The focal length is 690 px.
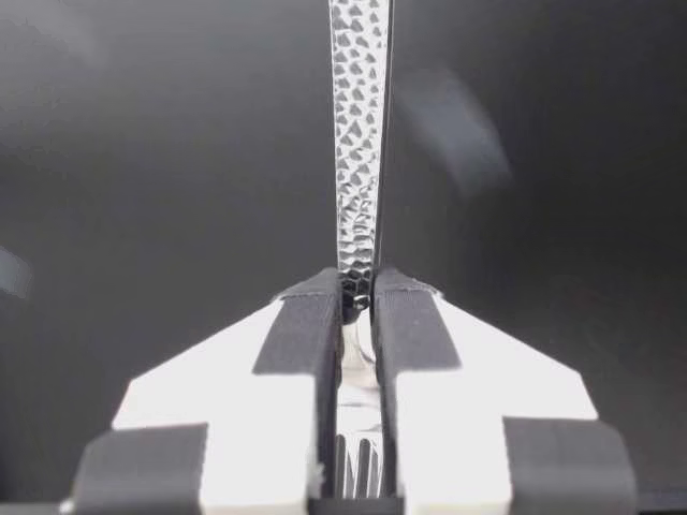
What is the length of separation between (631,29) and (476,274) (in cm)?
9.1

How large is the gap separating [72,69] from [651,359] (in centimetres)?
24.9

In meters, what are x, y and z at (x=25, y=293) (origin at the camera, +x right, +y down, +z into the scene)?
(-0.158, 0.019, 0.319)

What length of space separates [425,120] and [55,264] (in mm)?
184

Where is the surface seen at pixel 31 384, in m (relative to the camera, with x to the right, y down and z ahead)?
(-0.160, 0.063, 0.328)

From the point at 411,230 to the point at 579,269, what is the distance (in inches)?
2.29

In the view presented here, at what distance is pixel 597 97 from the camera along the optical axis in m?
0.21

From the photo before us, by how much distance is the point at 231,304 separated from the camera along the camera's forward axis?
276mm

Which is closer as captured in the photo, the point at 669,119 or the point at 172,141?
the point at 669,119

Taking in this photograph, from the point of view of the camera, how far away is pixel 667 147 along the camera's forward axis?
0.21 m

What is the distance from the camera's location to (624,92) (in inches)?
8.16

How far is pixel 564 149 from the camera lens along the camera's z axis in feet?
0.71

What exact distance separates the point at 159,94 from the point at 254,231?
0.07m

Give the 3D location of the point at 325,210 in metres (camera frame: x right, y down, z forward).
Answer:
(-0.014, -0.016, 0.252)

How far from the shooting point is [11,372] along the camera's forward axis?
33.2 centimetres

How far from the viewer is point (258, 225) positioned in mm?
264

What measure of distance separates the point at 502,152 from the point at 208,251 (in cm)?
12.3

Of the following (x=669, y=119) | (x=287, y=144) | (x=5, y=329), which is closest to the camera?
(x=669, y=119)

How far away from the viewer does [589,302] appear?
22.4 centimetres

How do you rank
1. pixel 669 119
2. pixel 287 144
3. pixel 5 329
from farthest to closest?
pixel 5 329 > pixel 287 144 > pixel 669 119

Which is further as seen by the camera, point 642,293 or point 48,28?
point 48,28

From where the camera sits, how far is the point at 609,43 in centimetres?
20.6
